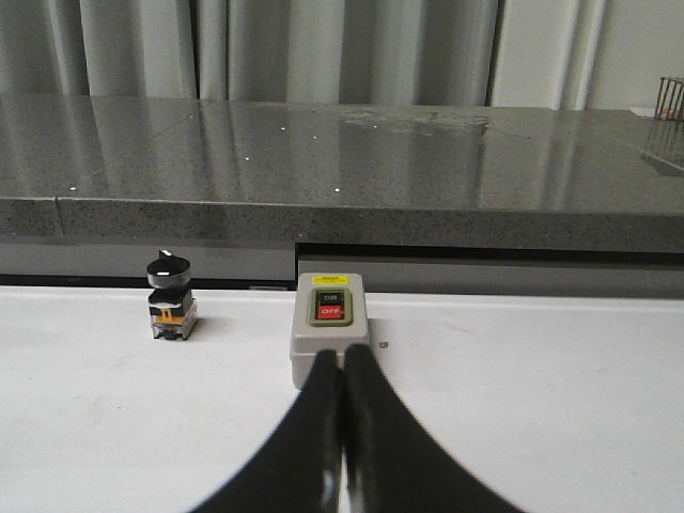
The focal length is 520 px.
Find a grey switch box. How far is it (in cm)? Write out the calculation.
Pixel: (331, 321)
Endpoints: (292, 330), (368, 330)
Apparent size = 368 − 292 = 76 px
Physical size ≈ 5.6 cm
Distance = focal length × physical size / apparent size = 520 × 5.6 / 76 = 38.3 cm
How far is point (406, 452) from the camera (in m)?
0.07
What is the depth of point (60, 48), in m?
1.05
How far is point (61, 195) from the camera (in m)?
0.51
